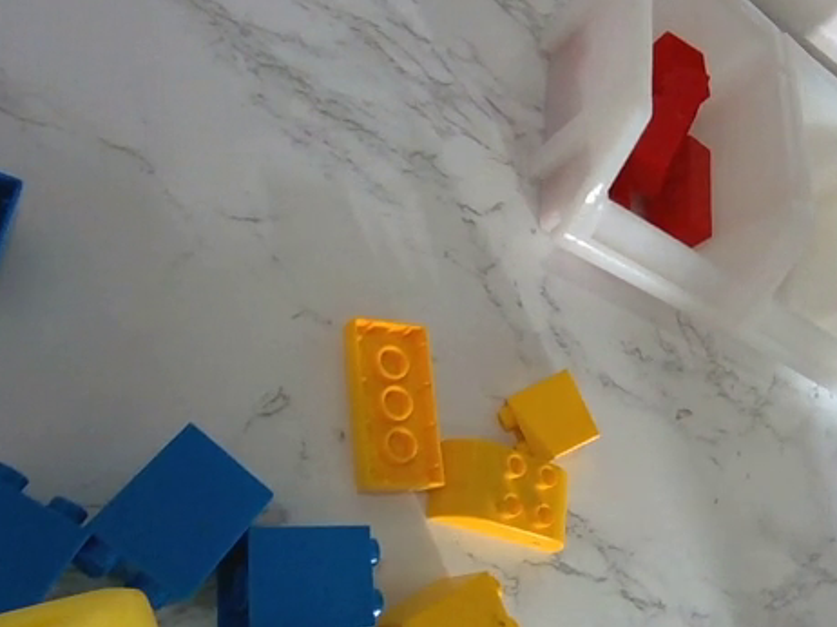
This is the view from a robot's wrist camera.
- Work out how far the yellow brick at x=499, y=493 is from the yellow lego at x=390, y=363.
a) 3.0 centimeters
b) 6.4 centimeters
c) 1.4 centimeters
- b
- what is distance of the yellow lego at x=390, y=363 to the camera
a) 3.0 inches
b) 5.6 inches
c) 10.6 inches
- c
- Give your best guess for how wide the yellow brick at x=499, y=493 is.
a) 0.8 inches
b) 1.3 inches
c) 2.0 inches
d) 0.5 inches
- b
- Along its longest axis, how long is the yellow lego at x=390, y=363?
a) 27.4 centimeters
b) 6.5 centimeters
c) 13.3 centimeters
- b
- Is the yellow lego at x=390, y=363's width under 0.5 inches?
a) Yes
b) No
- b
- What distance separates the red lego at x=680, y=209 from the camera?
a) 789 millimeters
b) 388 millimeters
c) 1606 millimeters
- b
